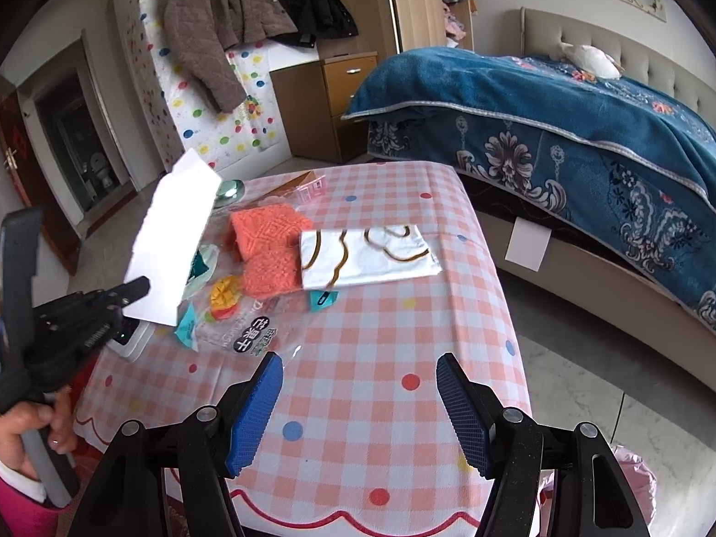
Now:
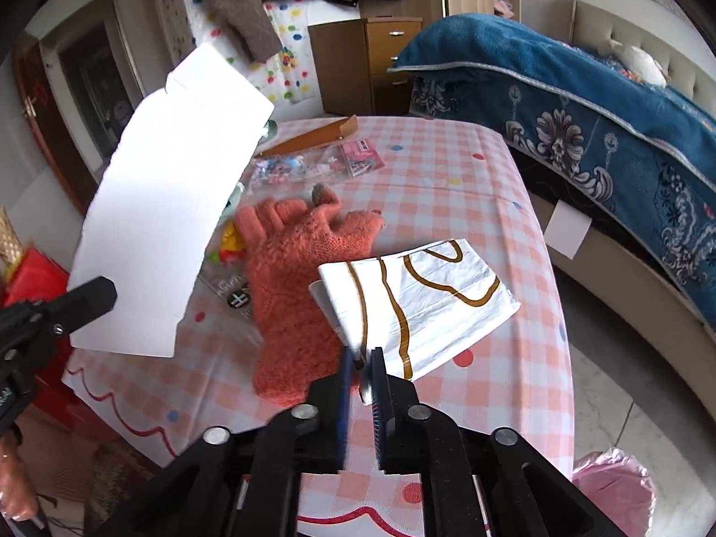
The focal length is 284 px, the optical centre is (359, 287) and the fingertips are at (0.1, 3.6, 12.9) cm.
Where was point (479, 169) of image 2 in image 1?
[425, 208]
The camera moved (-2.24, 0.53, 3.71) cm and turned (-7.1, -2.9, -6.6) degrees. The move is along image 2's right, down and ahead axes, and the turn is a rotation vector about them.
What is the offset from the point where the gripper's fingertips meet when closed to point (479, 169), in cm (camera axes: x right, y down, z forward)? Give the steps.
Same point in image 1: (425, 208)
Lens distortion: too large to triangulate
Depth: about 27.1 cm
Right of the camera: about 13.1 cm
Down from the camera: about -13.0 cm
Offset = (right, down, depth) - fingertips = (13.1, -13.0, 27.1) - (0.1, 3.6, 12.9) = (13.0, -16.6, 14.2) cm
Between the fingers? no
